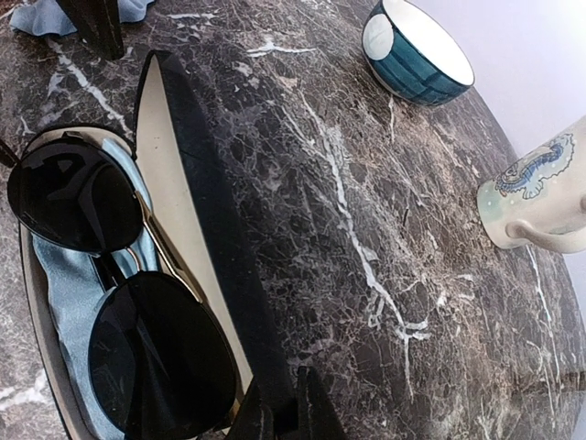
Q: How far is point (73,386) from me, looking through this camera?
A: 0.092 m
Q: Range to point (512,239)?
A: 0.244 m
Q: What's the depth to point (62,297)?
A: 0.102 m
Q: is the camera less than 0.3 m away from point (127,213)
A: yes
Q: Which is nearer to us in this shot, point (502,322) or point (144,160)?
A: point (144,160)
